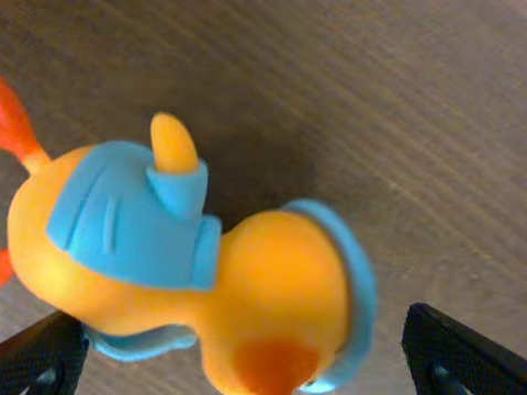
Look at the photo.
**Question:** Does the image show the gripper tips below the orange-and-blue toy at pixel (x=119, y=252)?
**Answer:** yes

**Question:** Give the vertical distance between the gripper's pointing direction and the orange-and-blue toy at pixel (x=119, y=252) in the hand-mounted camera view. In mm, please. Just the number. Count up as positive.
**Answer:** 24

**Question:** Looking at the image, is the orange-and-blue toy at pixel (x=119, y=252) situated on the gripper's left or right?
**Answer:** left

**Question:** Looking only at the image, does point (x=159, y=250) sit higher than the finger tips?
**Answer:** yes

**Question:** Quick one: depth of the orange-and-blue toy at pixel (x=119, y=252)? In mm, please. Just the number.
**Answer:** 83

